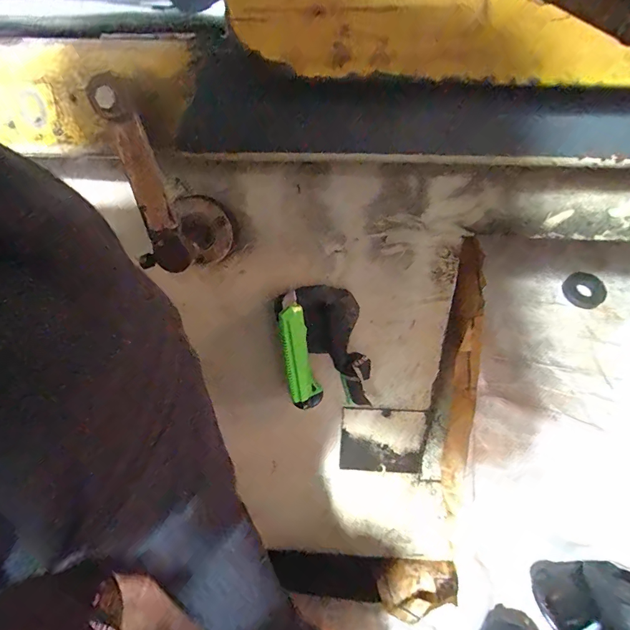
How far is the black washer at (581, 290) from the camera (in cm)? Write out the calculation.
Endpoints: (561, 290), (607, 290)
Real span ~ 8.1 cm
Span in the image = 607 - 561 = 46 px
Focal length ~ 400 px
Distance = focal length * real span / span in the image = 400 * 8.1 / 46 = 70.4 cm
